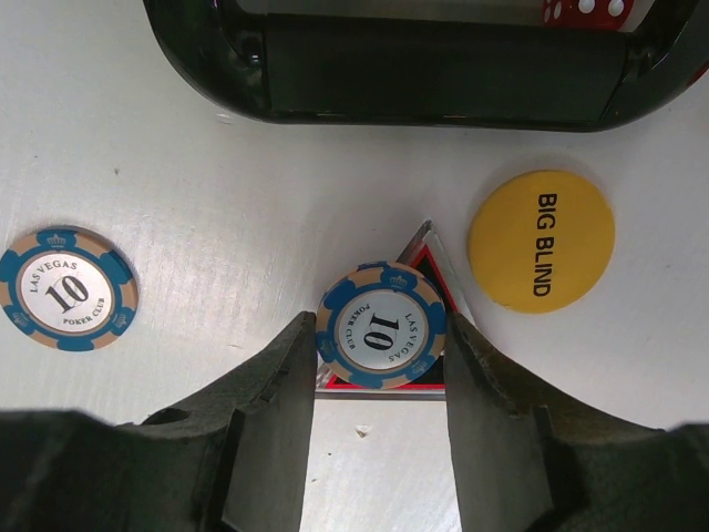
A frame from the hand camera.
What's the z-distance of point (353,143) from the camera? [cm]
Around 14.0 cm.
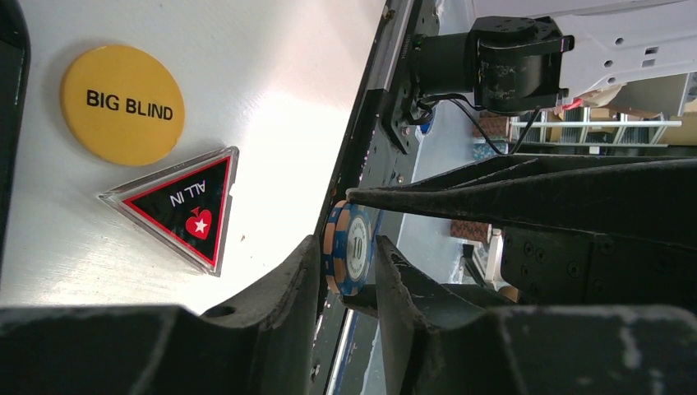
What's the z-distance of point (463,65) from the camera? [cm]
Around 35.3 cm.
